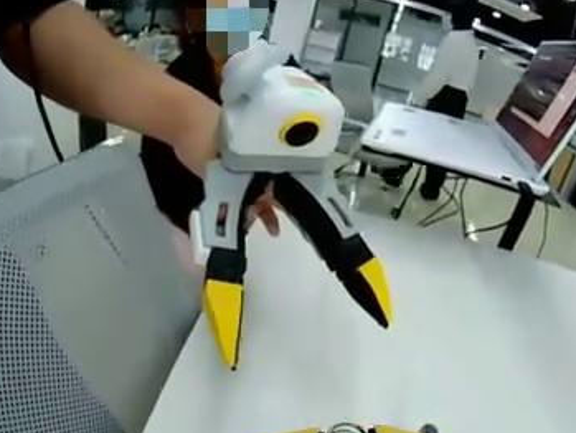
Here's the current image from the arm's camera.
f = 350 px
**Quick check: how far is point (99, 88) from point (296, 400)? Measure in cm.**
30.9cm

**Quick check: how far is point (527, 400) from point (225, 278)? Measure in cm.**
31.1cm

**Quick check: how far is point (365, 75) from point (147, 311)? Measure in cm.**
221.1cm

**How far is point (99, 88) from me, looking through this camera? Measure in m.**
0.259m

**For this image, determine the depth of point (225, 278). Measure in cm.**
18.1cm

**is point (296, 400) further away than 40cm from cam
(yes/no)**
no

